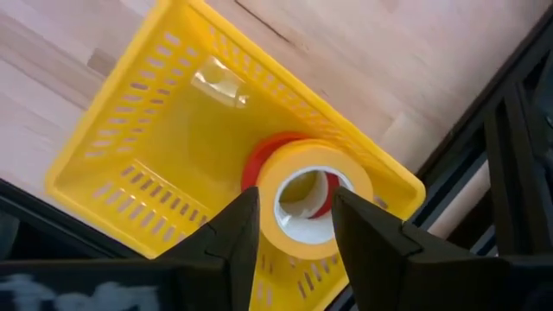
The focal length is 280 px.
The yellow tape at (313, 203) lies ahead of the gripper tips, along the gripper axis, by 5.9 centimeters.
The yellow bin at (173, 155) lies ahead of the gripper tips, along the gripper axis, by 7.7 centimeters.
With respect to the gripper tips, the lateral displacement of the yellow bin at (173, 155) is 7.7 centimeters to the left.
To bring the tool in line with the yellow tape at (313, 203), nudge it right.
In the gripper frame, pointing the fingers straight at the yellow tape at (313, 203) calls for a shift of 1.4 centimeters to the right and 3.5 centimeters down.
